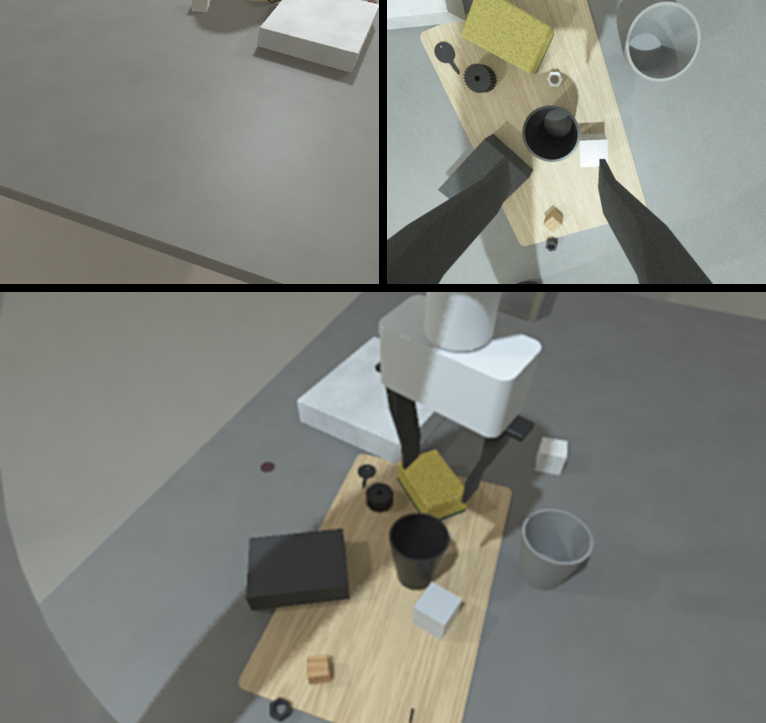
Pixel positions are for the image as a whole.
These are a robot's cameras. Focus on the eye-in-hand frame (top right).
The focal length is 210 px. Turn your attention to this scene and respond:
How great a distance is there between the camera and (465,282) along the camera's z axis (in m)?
0.41

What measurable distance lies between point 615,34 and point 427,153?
1.116 feet

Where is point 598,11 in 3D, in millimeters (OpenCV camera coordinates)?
(29, -174, 286)

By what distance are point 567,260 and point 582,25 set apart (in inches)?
15.35

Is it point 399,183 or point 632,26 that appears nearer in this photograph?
point 632,26

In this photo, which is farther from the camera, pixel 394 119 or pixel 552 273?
pixel 552 273

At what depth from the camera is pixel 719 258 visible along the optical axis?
38.6 cm

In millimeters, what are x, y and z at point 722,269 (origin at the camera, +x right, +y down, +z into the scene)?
(265, 233, 392)

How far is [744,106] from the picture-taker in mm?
314

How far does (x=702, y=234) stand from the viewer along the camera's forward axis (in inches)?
14.71

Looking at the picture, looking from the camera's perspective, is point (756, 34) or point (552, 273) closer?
point (756, 34)

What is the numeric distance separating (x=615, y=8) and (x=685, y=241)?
39.1 cm

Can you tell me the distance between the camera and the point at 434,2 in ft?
0.81

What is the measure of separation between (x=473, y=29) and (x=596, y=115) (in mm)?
192

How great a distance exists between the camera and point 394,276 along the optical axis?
0.06 m

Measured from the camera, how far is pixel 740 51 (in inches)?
11.60

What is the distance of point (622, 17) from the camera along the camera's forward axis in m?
0.29

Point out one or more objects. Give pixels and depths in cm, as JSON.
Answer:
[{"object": "cube", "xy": [554, 220], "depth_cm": 34.5}, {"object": "block", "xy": [593, 149], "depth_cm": 29.5}, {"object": "nut", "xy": [551, 76], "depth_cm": 29.7}, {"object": "gear", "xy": [484, 76], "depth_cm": 28.9}, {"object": "cup", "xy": [551, 133], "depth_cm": 32.5}, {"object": "box", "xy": [483, 164], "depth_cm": 31.2}]
